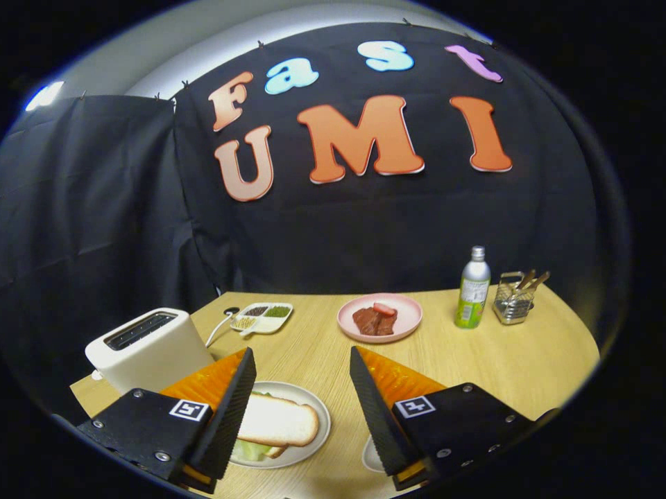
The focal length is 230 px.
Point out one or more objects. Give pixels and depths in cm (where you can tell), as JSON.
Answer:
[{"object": "leafy greens", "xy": [250, 451]}, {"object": "pale wooden table", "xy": [504, 366]}, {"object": "bread slice", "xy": [277, 420]}, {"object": "white box-shaped toaster", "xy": [148, 349], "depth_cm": 22.2}, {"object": "white divided dish", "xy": [263, 318], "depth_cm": 58.2}, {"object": "green plastic bottle", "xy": [472, 289], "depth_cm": 38.4}]

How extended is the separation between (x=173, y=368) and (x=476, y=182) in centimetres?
92.5

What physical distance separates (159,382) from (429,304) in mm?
645

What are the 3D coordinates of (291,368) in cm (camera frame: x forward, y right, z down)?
(39.0, -7.5, 27.2)

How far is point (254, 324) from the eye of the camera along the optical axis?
0.555 metres

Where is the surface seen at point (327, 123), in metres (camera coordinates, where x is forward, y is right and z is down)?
(0.686, -0.004, -0.511)

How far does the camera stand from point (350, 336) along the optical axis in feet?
1.550

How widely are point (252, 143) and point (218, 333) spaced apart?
0.830 meters

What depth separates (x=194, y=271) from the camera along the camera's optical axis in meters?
1.017

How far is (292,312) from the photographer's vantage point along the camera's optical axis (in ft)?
2.079

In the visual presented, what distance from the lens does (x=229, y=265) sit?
43.27 inches

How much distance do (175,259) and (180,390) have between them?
3.700 ft

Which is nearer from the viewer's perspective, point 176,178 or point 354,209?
point 354,209

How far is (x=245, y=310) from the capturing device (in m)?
0.643

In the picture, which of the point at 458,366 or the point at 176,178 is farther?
the point at 176,178

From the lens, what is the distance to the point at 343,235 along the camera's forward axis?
78.3 centimetres

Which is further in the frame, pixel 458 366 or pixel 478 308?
pixel 478 308

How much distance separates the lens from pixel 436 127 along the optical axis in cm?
58.2
